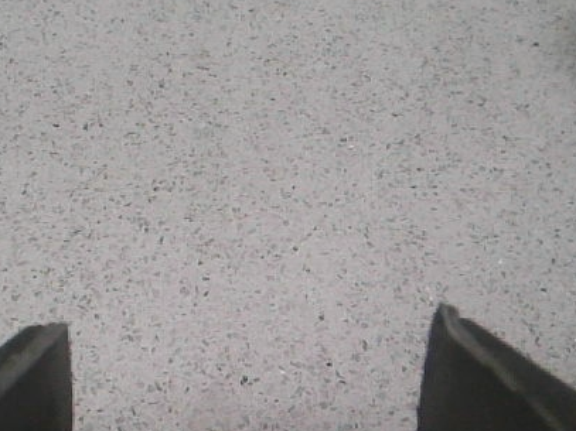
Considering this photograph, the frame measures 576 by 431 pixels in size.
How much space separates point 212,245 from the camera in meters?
0.29

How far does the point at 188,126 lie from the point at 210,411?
137mm

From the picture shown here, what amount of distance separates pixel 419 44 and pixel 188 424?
231 millimetres

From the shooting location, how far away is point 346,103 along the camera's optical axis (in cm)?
34.4

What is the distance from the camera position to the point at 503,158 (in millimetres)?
334

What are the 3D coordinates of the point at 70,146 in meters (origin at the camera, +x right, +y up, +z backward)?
(-0.100, 0.032, -0.315)

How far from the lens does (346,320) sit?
281 millimetres

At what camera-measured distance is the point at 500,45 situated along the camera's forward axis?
377 mm

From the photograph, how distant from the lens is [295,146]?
32.7 cm

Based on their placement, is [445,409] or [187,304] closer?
[445,409]

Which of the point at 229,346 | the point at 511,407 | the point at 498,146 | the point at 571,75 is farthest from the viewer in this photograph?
the point at 571,75

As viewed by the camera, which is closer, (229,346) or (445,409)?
(445,409)

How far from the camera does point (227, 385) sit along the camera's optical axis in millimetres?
261

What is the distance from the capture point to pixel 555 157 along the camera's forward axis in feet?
1.11

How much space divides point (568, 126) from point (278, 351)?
0.19m

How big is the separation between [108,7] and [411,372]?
243 mm

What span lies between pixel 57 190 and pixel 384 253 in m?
0.14

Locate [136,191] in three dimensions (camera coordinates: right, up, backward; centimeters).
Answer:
(-6.7, 1.1, -30.5)

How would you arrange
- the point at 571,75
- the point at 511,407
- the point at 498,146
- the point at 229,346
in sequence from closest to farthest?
the point at 511,407
the point at 229,346
the point at 498,146
the point at 571,75

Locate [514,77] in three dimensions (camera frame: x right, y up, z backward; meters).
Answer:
(0.116, 0.071, -0.365)

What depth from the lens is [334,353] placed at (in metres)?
0.27

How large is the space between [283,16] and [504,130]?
0.426 feet

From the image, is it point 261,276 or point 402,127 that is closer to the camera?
point 261,276
